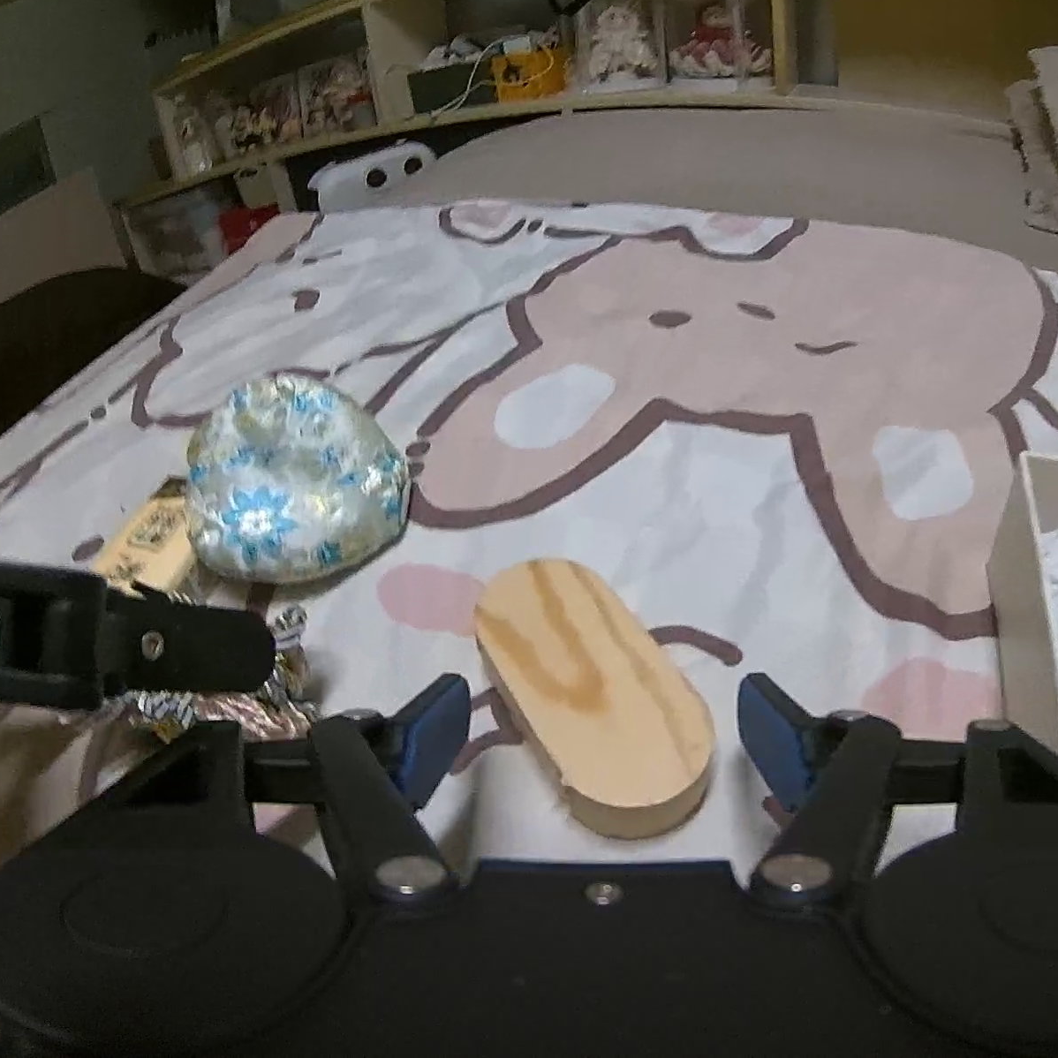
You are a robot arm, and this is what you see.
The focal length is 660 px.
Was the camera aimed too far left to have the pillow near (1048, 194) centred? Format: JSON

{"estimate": "yes"}

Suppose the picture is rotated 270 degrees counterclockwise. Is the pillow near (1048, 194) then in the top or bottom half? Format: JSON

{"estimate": "bottom"}

